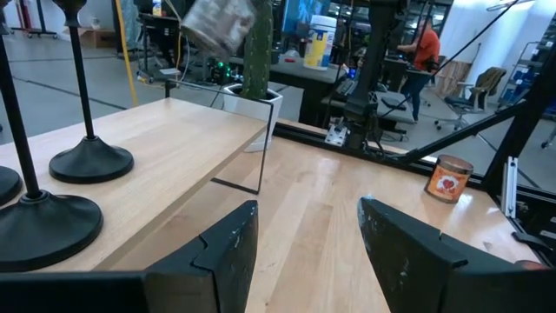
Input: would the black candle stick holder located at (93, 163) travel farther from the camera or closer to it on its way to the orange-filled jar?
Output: Farther.
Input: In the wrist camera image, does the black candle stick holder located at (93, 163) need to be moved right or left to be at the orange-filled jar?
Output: Right.
